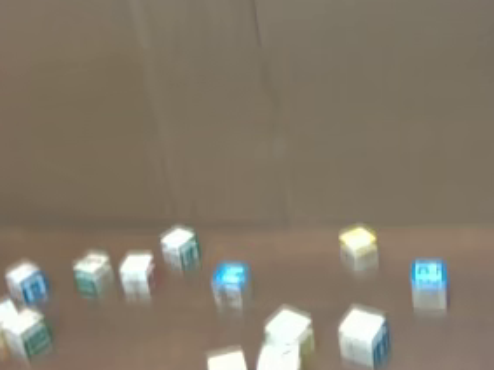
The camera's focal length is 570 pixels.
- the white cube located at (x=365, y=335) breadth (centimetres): 4.0
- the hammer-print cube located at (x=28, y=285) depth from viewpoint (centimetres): 61.5
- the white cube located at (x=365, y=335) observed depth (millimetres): 454
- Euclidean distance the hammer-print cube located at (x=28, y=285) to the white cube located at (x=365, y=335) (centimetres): 37.1
